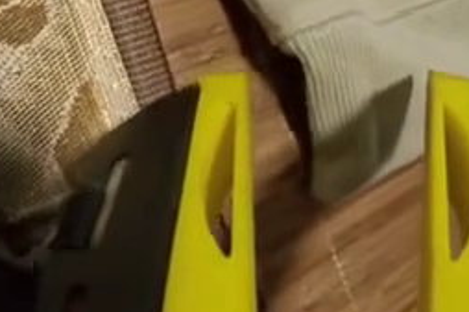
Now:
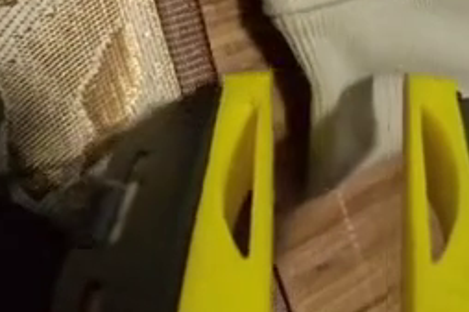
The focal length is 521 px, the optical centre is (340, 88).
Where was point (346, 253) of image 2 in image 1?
[335, 292]
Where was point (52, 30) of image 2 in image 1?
[20, 87]
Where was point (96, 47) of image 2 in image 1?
[65, 101]
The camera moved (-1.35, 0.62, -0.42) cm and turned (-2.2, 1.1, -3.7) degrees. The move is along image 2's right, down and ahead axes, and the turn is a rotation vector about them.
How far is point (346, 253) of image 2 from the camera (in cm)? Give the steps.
Same point in image 1: (335, 292)
Lens distortion: too large to triangulate
Depth by eye: about 21.1 cm
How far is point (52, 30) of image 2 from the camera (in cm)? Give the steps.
Same point in image 1: (20, 87)
Lens distortion: too large to triangulate
Depth by eye: about 15.7 cm
